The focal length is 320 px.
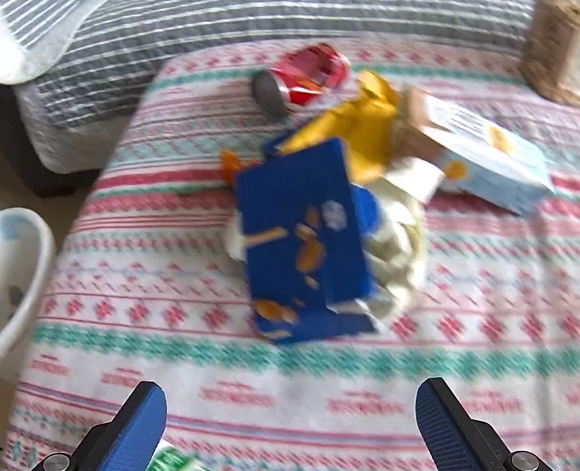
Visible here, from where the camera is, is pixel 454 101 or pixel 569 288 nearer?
pixel 569 288

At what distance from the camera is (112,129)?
20.29 inches

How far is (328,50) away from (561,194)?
9.46 inches

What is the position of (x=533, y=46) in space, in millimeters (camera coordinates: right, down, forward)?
(262, -215, 291)

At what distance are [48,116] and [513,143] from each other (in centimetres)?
64.9

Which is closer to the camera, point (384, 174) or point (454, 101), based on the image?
point (384, 174)

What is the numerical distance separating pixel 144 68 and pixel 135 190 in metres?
0.263

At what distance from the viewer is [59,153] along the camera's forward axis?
55.9cm

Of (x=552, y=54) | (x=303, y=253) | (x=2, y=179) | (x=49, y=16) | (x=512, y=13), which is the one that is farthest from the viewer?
(x=2, y=179)

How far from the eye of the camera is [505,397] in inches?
6.25

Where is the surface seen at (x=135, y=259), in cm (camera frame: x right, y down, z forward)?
(-11.0, 1.6, 24.2)

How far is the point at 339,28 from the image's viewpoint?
1.266ft

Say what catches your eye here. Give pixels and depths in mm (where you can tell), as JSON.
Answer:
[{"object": "jar", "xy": [572, 49]}, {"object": "blue box", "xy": [304, 240], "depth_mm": 180}]

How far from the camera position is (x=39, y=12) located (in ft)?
1.584

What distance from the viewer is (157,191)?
0.278 metres

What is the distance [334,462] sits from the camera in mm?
155

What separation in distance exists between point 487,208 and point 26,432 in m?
0.365

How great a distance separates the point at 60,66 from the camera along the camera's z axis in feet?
1.435
